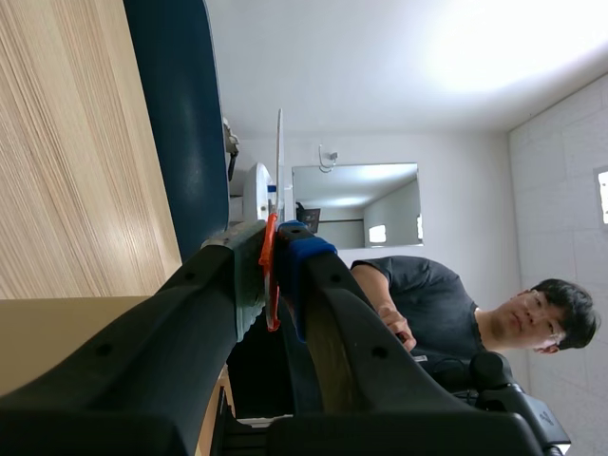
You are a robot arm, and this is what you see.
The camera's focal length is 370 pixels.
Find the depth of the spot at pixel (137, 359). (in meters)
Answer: The depth is 0.062 meters.
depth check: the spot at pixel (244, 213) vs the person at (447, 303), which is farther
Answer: The spot at pixel (244, 213) is farther.
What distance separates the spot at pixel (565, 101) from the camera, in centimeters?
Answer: 231.1 centimeters from the camera.
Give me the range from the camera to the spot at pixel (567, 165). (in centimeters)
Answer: Looks like 232.8 centimeters.
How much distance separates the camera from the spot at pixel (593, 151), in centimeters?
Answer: Around 212.2 centimeters.
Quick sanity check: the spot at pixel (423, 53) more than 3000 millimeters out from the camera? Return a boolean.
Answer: False
